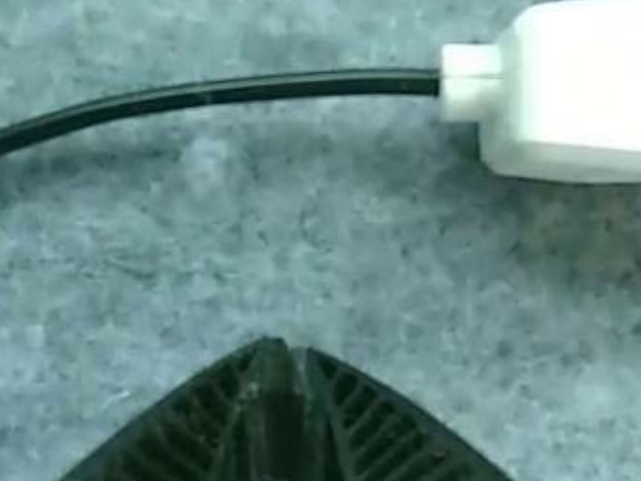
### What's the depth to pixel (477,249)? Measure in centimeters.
Looks like 12.3cm.

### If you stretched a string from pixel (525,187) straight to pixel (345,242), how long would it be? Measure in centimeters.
Roughly 2.8cm.

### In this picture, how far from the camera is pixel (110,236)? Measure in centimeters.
It's about 12.0cm away.

